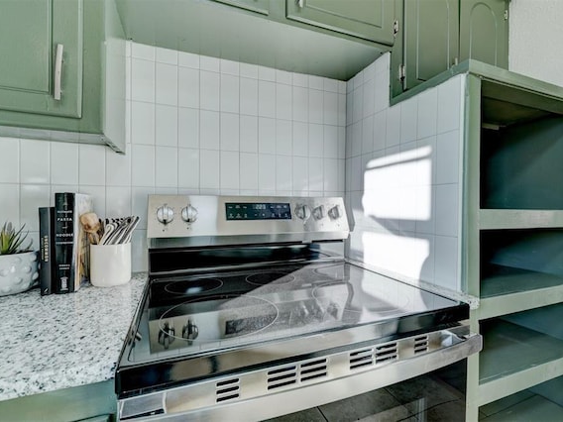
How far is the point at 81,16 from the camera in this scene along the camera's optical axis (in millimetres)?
830

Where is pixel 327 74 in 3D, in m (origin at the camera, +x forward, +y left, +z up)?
(1.49, -0.23, 0.68)

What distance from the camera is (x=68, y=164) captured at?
44.4 inches

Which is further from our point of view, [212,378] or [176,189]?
[176,189]

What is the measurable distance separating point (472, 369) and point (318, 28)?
125 centimetres

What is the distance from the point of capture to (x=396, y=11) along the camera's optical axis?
46.6 inches

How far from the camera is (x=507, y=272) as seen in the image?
127 cm

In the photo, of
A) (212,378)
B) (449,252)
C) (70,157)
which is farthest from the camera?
(70,157)

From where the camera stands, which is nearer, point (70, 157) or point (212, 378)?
point (212, 378)

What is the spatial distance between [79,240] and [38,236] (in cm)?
26

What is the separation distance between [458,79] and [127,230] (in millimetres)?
1184

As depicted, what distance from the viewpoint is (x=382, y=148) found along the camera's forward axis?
1.28 m

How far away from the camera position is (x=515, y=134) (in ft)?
4.51

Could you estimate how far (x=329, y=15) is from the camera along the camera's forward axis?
108cm

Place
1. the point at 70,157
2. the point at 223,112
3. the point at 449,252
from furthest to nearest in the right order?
the point at 223,112
the point at 70,157
the point at 449,252

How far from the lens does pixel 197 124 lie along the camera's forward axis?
1304 millimetres

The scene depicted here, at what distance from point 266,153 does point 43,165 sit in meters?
0.84

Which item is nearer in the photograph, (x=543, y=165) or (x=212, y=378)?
(x=212, y=378)

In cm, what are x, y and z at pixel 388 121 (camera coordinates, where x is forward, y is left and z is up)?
(125, -46, 38)

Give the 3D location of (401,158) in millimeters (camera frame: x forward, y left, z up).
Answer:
(1160, -479, 210)

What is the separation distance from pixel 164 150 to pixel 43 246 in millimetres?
536

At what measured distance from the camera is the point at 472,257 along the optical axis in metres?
0.91

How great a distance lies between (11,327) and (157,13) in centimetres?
102
